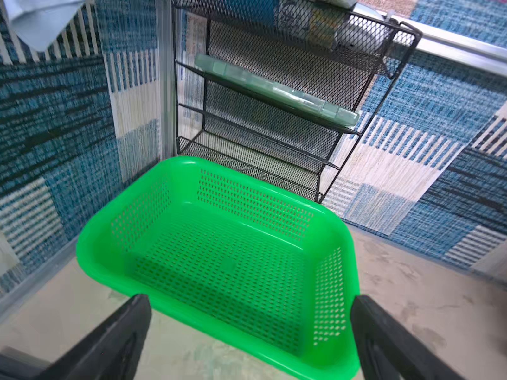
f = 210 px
### how much distance between gripper fingers and the green basket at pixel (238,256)
A. 56.9 cm B. 32.0 cm
B. 32.0 cm

